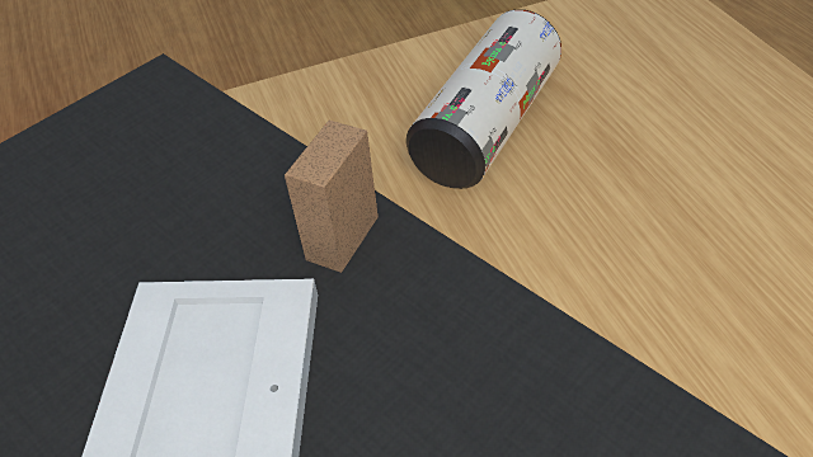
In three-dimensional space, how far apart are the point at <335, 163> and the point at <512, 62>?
0.149 m
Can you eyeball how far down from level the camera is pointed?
48 deg
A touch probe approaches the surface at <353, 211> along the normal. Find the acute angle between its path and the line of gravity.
90 deg
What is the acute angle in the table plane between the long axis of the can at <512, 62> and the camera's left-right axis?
61 deg
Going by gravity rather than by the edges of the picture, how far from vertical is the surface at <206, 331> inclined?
90 deg
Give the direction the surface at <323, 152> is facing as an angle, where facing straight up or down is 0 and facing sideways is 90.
0 deg
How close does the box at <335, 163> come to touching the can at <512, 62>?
0.039 m
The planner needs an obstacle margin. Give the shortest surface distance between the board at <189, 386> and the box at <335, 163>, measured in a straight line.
0.019 m
